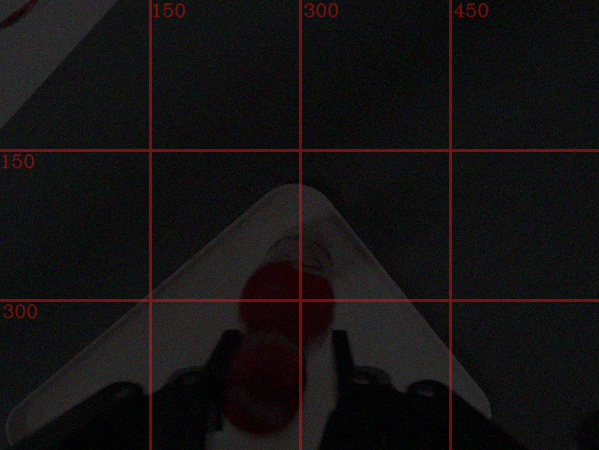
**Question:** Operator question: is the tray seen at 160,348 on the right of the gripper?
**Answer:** no

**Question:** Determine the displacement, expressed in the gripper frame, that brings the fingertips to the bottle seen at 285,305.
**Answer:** Estimate: 0 cm to the right, 2 cm up and 1 cm forward.

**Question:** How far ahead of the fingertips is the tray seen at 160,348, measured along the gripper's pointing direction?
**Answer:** Around 16 cm forward.

